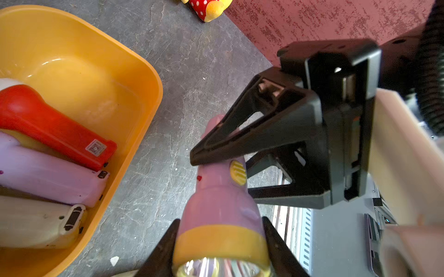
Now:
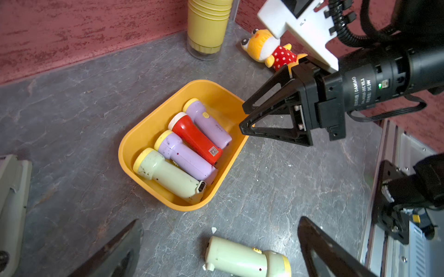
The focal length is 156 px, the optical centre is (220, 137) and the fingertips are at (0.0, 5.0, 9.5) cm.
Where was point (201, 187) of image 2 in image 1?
[72, 220]
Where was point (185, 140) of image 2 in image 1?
[26, 136]
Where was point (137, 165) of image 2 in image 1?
out of view
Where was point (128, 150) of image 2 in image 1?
out of view
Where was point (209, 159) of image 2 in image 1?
[90, 162]
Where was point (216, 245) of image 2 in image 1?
out of view
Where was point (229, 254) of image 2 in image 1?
out of view
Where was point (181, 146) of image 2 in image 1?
[17, 153]
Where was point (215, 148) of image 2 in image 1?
[99, 142]
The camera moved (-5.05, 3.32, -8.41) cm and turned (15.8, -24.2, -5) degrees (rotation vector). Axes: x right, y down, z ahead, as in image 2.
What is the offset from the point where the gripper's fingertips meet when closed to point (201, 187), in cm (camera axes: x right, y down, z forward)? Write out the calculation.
Same point in image 1: (72, 220)
Lens distortion: small
With the camera's turn undone = (72, 220) rotated by (-15.8, 24.2, 5) degrees = (145, 242)
Parallax in x = 145 - 201 = -56 px
Pixels from centre = 145 - 220 = -75 px
Depth = (focal length × move right - pixels from centre × move ahead) / parallax = (156 × (-5.05) - (-75) × (-8.41)) / (-56) = (-787.8 - 630.75) / (-56) = -1418.55 / (-56) = 25.3 cm
Right of the camera ≈ -3.1 cm
Down from the camera ≈ 7.7 cm
From the fingertips = (right, down, depth) - fingertips = (-3.1, 7.7, 25.3) - (0.0, 5.0, 9.5) = (-3.1, 2.7, 15.8) cm
Between the fingers? no
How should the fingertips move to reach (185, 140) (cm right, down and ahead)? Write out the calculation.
Same point in image 1: (26, 136)
Lens distortion: small
With the camera's turn undone = (26, 136) rotated by (-15.8, 24.2, 5) degrees = (138, 164)
Parallax in x = 138 - 185 = -47 px
Pixels from centre = 138 - 220 = -82 px
Depth = (focal length × move right - pixels from centre × move ahead) / parallax = (156 × (-5.05) - (-82) × (-8.41)) / (-47) = (-787.8 - 689.62) / (-47) = -1477.42 / (-47) = 31.4 cm
Right of the camera = (x - centre x) × depth / focal length = (185 - 220) × 31.4 / 156 = -7.0 cm
Down from the camera = (y - centre y) × depth / focal length = (140 - 137) × 31.4 / 156 = 0.6 cm
From the fingertips = (right, down, depth) - fingertips = (-7.0, 0.6, 31.4) - (0.0, 5.0, 9.5) = (-7.0, -4.4, 21.9) cm
Between the fingers? no
